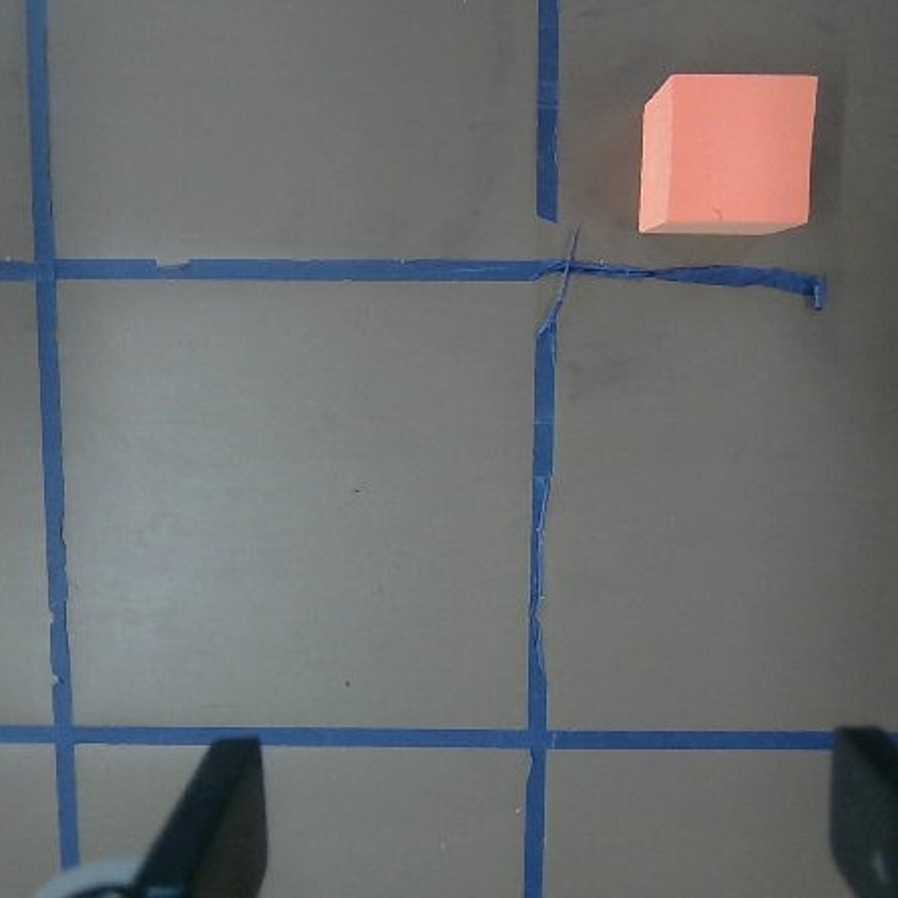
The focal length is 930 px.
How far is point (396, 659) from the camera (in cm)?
47.9
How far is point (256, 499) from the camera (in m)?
0.469
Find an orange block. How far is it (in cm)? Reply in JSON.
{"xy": [724, 135], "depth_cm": 38.7}
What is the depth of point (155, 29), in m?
0.443
